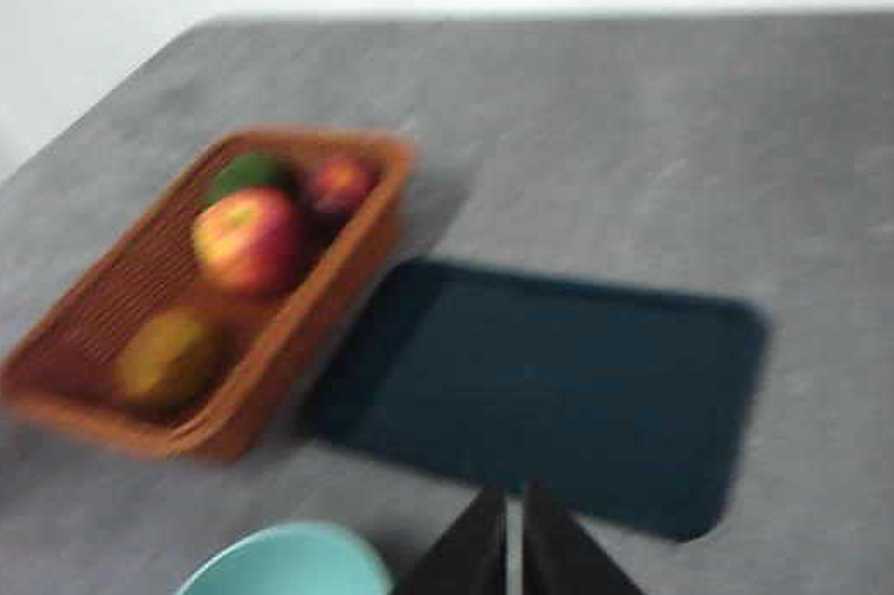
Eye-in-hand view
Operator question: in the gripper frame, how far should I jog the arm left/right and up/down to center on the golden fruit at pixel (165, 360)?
left: 0.216 m, down: 0.128 m
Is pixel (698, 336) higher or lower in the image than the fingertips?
higher
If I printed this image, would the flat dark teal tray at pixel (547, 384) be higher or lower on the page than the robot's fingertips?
higher
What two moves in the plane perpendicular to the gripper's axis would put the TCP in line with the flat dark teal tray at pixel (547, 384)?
right: 0.022 m, down: 0.133 m
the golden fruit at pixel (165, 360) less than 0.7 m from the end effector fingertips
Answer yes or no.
yes
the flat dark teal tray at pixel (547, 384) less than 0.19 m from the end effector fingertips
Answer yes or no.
no
